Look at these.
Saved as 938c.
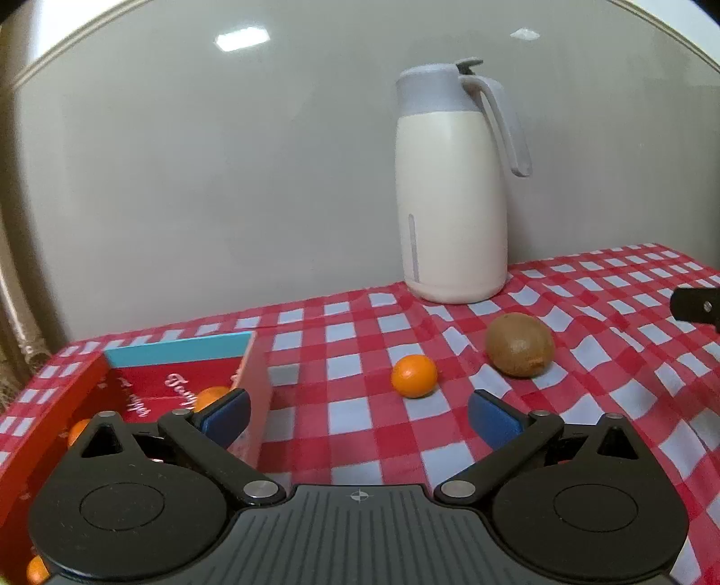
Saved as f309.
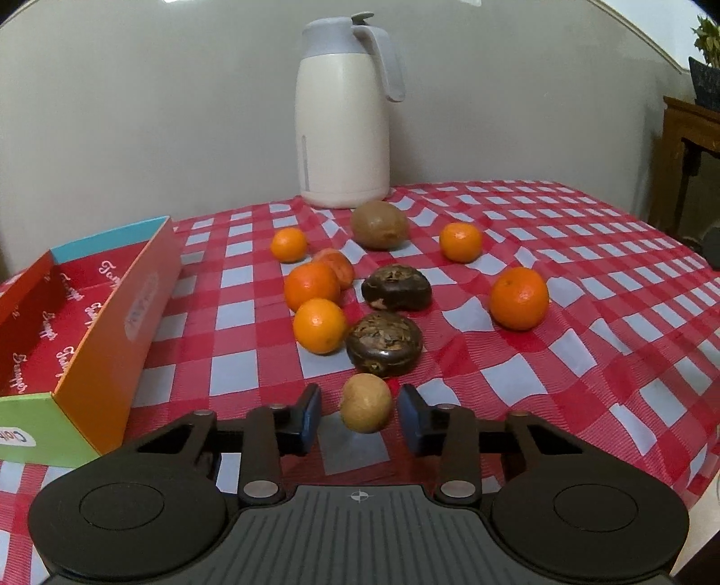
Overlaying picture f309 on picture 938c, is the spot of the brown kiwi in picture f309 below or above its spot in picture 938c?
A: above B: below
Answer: A: above
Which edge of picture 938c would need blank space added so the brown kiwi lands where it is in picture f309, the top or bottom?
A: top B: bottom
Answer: B: bottom
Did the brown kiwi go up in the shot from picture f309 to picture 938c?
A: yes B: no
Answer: B: no
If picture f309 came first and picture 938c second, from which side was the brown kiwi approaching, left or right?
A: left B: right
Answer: A: left
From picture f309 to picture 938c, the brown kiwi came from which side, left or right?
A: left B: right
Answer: A: left
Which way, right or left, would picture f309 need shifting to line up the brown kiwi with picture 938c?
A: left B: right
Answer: B: right
